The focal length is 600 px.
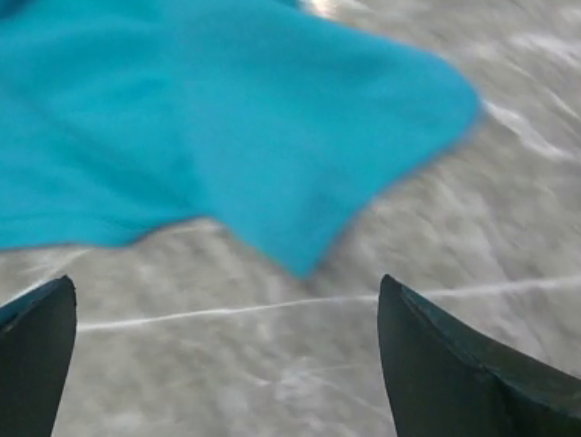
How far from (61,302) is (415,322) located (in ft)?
0.26

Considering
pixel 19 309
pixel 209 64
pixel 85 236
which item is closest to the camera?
pixel 19 309

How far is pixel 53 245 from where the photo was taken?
0.925 ft

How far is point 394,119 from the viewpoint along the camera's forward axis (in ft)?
0.85

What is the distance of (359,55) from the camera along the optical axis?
24.8cm

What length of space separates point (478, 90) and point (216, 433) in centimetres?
20.2

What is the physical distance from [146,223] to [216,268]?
3.9 centimetres

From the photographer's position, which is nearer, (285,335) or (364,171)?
(364,171)

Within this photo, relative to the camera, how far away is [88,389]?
0.965 feet

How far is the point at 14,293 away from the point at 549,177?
0.842 ft

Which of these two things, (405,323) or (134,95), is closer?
(405,323)

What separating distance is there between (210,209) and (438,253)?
0.344 feet

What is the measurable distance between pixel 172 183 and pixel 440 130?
11.8cm

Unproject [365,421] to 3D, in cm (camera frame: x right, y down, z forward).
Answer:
(3.6, 9.8, 29.2)

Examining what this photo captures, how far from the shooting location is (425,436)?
0.11m

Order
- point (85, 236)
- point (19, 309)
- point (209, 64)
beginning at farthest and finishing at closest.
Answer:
point (85, 236)
point (209, 64)
point (19, 309)

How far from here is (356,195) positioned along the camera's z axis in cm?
26.7

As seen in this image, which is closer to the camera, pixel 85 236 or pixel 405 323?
pixel 405 323

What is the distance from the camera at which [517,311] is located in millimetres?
280

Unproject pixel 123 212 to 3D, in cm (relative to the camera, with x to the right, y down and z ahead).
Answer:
(-7.6, -0.3, 26.9)

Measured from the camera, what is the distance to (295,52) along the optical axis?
0.818ft

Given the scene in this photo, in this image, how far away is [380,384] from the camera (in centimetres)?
28.8

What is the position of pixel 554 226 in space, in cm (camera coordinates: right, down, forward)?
(11.6, 0.3, 27.3)
